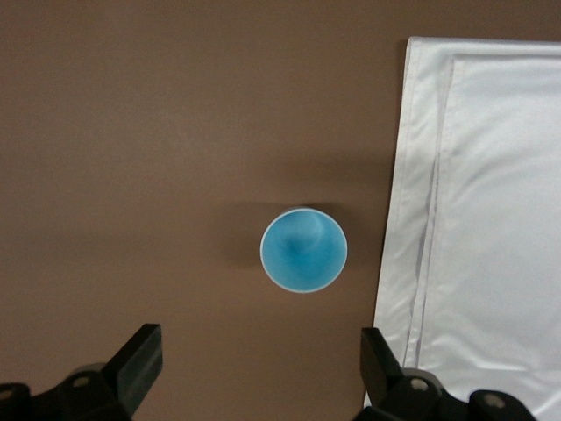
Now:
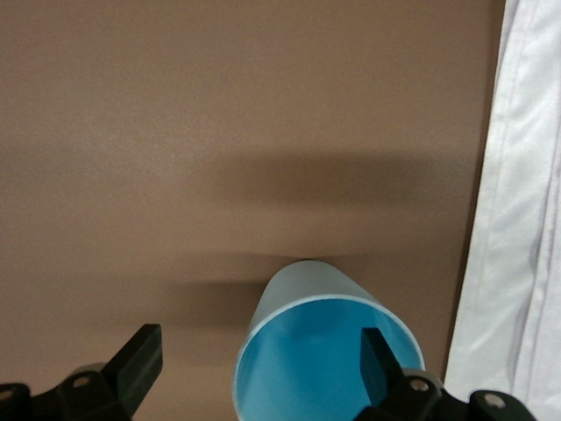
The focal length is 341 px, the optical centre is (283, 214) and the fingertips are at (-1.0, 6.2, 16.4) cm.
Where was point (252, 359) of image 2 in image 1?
[266, 255]
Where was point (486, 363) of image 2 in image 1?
[403, 265]
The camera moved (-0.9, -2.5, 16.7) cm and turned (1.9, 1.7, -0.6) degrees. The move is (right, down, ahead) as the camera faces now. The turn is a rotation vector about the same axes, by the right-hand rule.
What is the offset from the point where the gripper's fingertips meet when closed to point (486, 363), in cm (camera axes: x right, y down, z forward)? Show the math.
Same point in image 1: (403, 265)
Lens distortion: small
With the camera's turn undone = (403, 265) rotated by (-1.9, -1.7, 0.6) degrees = (392, 277)
Disparity in x = 392 − 486 = -94 px
Pixels from centre = 392 − 283 = 109 px
Depth = (focal length × move right − pixels from centre × move ahead) / disparity = (341 × (-0.9) − 109 × 16.7) / (-94) = (-306.9 − 1820.3) / (-94) = -2127.2 / (-94) = 22.6 cm
Right of the camera ≈ 13.6 cm
Down from the camera ≈ 10.1 cm
Offset = (right, down, depth) − fingertips = (13.6, 10.1, 22.6) − (-1.0, 6.2, 16.4) = (14.6, 3.9, 6.2) cm
Would the fingertips close on that exact spot? no
